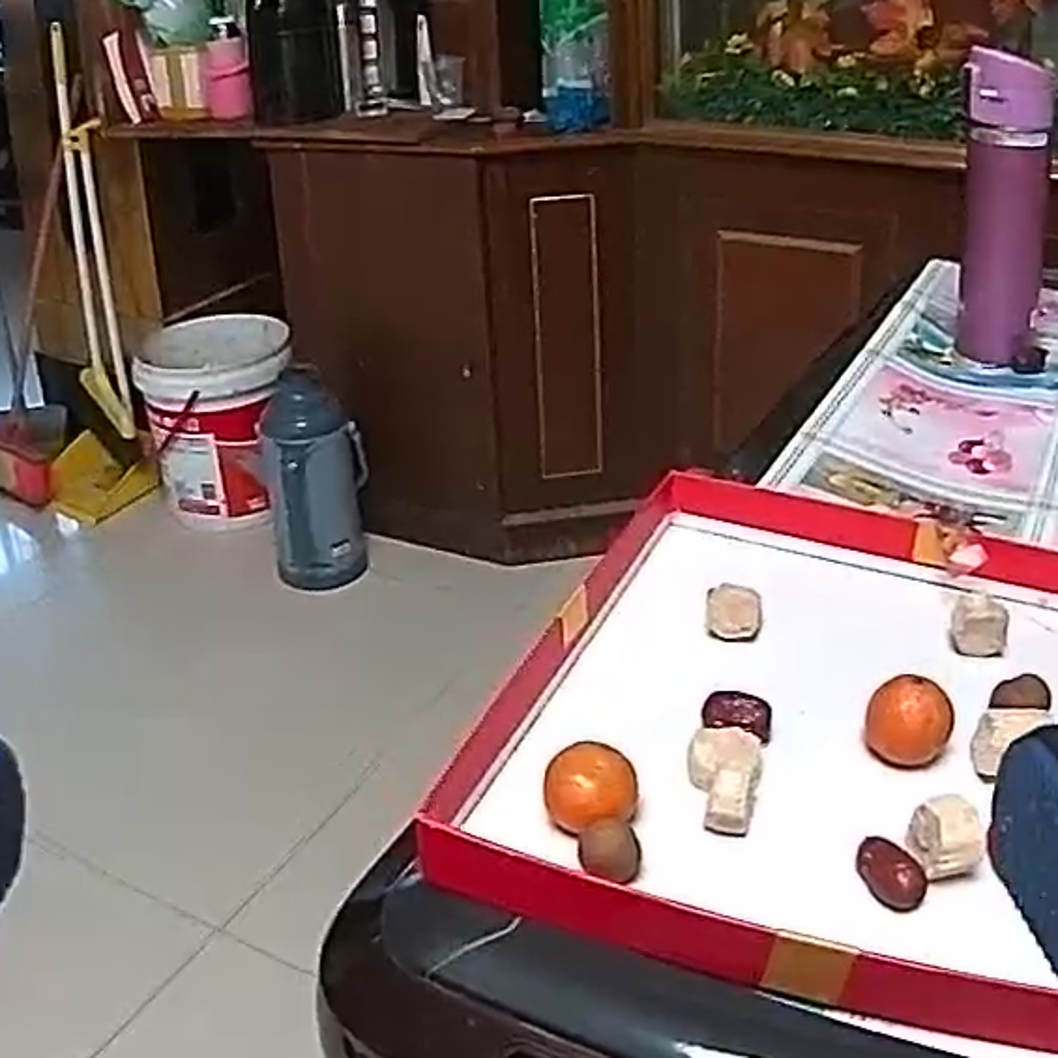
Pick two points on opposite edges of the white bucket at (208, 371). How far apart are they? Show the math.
Real span ≈ 39.5 cm
Opposite edges: (188, 522), (216, 314)
Apparent span = √((216 − 188)² + (522 − 314)²) = 210 px
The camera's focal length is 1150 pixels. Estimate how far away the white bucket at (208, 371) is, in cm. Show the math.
Distance from the camera = focal length × real span ÷ apparent span = 1150 × 39.5 ÷ 210 = 216.3 cm
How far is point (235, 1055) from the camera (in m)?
1.054
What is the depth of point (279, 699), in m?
1.632
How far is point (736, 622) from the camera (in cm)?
46.6
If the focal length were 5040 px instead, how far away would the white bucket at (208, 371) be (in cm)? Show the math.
Distance from the camera = focal length × real span ÷ apparent span = 5040 × 39.5 ÷ 210 = 948.0 cm
